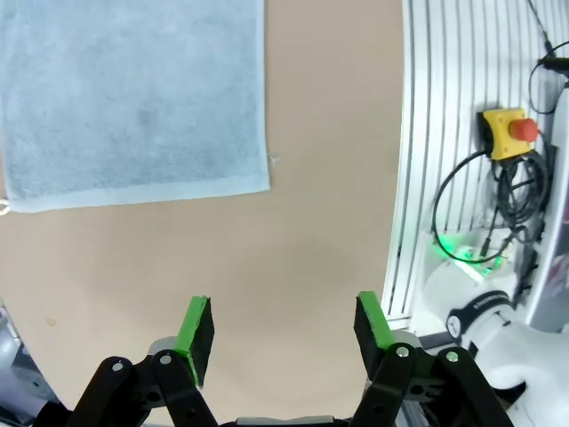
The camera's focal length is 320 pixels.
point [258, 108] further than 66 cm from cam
No.

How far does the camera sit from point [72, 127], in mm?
It's 296 mm away.

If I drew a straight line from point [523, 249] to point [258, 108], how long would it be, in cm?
About 62.3 cm, straight-line.

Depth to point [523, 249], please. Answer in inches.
That's 22.0 in.

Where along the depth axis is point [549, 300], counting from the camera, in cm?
The camera is 56.8 cm from point [549, 300].

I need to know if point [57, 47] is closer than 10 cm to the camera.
No.

